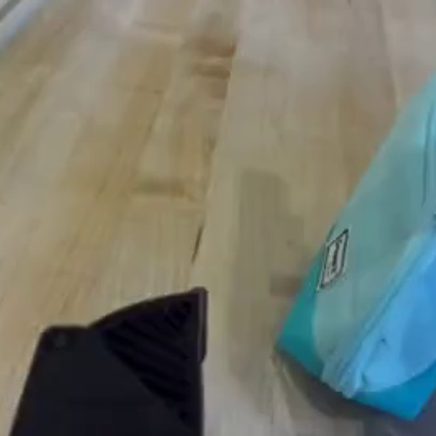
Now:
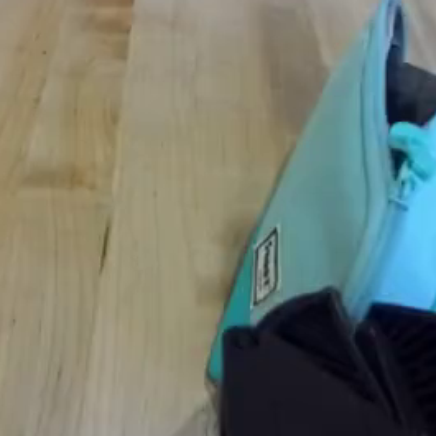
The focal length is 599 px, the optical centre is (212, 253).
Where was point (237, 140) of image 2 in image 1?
[315, 167]
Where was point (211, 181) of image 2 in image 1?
[289, 199]
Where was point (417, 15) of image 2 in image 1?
out of view
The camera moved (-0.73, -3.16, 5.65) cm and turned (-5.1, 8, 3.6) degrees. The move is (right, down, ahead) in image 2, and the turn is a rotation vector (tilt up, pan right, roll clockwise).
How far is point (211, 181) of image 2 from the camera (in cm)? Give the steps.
Same point in image 1: (289, 199)
Lens distortion: small
Without the rotation = (289, 199) rotated by (5.1, -8, -3.6) degrees = (200, 143)
Shift in y = 143 - 181 = -38 px
Pixels from centre = 143 - 253 = -110 px
Depth = (focal length * move down - pixels from centre * move ahead) / shift = (599 * (-3.16) - (-110) * 5.65) / (-38) = (-1892.84 - (-621.5)) / (-38) = -1271.34 / (-38) = 33.5 cm
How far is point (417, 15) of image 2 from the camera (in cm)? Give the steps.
Same point in image 1: out of view, so can't triangulate
Depth by eye ~ 50.8 cm
